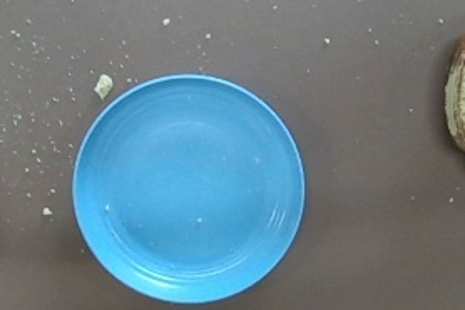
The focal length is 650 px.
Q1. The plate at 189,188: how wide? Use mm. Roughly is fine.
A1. 197 millimeters

